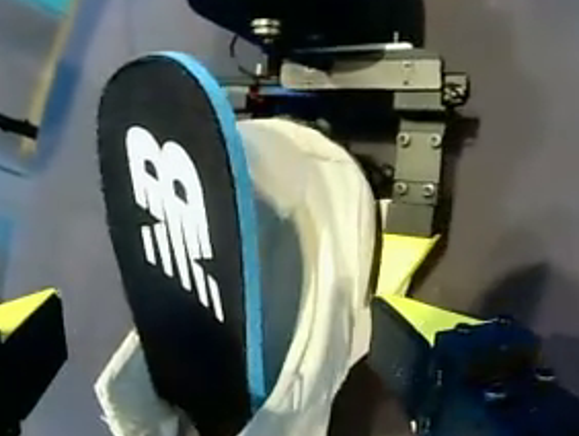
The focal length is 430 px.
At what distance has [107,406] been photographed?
0.487 feet

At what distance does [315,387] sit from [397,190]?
8.5cm

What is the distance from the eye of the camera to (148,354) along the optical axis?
16.6cm

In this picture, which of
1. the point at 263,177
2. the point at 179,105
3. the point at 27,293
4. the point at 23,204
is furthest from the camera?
the point at 23,204

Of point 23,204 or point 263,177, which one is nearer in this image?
point 263,177

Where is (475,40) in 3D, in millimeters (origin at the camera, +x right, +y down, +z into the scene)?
(108, -93, 212)

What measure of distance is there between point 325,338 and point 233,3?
0.124 meters

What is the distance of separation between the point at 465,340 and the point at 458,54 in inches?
7.21

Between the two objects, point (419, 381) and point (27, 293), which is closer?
point (419, 381)

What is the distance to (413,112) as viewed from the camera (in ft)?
0.554

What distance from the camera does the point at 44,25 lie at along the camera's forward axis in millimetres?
1980

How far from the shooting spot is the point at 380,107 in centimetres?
18.5

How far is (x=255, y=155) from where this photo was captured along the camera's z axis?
0.146m

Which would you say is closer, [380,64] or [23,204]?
[380,64]

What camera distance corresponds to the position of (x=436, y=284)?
0.684 feet

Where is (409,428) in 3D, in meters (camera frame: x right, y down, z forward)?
(0.065, 0.110, 0.200)

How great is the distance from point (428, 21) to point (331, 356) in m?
0.191

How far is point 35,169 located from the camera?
1.384ft

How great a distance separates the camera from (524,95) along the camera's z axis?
196 mm

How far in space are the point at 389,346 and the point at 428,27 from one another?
191 mm

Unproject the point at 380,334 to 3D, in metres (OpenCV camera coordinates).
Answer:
(0.026, 0.033, 0.117)

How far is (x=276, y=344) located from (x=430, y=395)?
70mm

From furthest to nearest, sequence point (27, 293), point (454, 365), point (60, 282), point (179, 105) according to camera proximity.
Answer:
point (27, 293) > point (60, 282) > point (179, 105) > point (454, 365)
